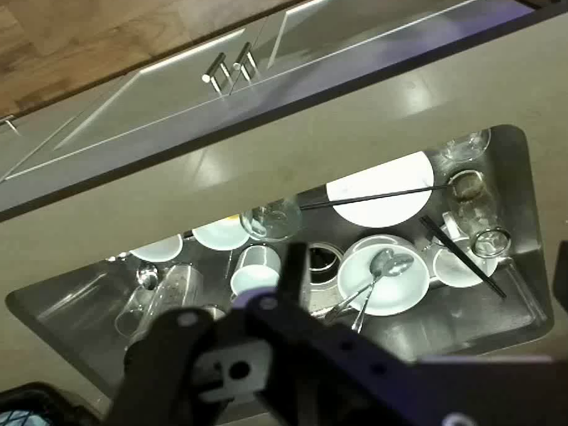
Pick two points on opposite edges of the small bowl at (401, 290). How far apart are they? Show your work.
Physical size ~ 16.7 cm
Edges: (337, 279), (429, 279)
Size in the image = 429 - 337 = 92 px
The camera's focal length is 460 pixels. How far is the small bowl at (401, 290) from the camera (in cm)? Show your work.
Depth = focal length * physical size / size in the image = 460 * 16.7 / 92 = 83.5 cm
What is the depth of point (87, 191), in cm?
53.5
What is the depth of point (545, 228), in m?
0.608
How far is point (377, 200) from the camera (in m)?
0.710
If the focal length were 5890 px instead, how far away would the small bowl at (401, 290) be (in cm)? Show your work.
Depth = focal length * physical size / size in the image = 5890 * 16.7 / 92 = 1069.2 cm
